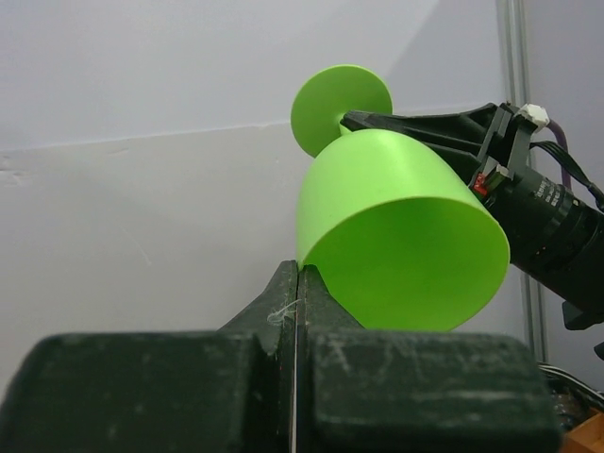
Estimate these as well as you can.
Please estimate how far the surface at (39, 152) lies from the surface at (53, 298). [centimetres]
18.1
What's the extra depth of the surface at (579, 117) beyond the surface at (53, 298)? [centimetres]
17.6
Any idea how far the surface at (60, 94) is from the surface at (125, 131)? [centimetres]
8.3
